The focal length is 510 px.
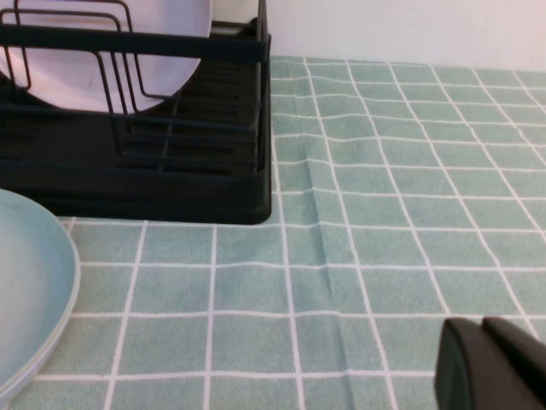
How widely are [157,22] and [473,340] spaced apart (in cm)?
40.7

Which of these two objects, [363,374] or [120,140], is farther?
[120,140]

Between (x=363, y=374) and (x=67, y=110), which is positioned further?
(x=67, y=110)

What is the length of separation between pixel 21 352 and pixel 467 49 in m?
0.586

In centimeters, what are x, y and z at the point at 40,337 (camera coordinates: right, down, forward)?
(-12.2, 6.9, 28.2)

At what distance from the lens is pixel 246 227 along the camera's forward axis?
0.381m

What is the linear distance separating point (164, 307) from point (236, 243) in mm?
74

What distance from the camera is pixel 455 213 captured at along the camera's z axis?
42.1 centimetres

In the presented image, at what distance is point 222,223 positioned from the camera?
38.1 cm

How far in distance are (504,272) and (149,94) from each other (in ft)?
1.054

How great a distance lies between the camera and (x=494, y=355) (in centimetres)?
9.4

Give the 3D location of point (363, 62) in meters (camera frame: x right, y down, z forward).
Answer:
(0.118, -0.181, 0.630)

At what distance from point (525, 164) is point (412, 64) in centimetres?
21.1

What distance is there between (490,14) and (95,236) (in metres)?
0.517

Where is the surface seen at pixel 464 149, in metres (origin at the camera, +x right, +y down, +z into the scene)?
(0.191, -0.059, 0.499)

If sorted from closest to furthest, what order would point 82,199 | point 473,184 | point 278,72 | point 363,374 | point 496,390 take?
point 496,390 < point 363,374 < point 82,199 < point 473,184 < point 278,72

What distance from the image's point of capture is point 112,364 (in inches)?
11.21

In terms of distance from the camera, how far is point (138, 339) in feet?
0.977

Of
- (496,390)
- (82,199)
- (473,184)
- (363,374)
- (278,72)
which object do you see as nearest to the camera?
(496,390)

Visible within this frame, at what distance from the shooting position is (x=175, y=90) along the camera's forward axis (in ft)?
1.500

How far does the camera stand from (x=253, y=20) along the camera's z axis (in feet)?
2.001

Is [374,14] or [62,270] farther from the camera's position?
[374,14]

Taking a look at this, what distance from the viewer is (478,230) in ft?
1.334
